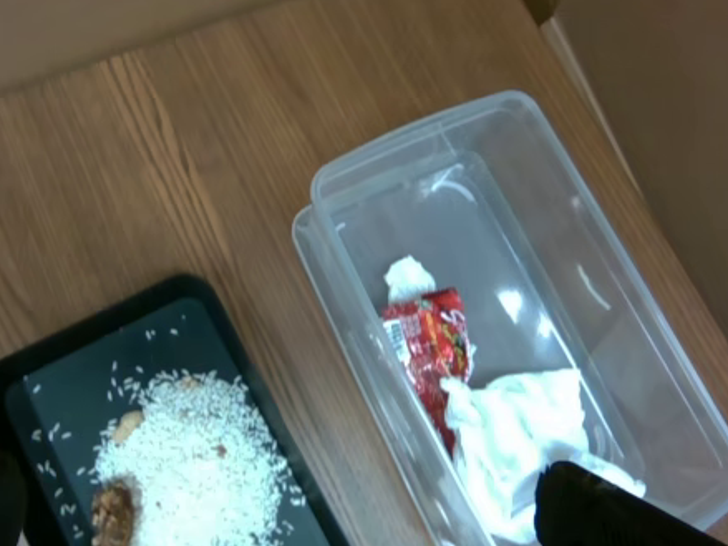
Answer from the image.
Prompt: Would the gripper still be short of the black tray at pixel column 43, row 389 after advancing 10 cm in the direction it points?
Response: yes

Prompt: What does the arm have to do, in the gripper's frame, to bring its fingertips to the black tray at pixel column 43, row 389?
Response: left: 18.1 cm, down: 17.0 cm and forward: 25.9 cm

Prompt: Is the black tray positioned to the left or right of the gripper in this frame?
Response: left

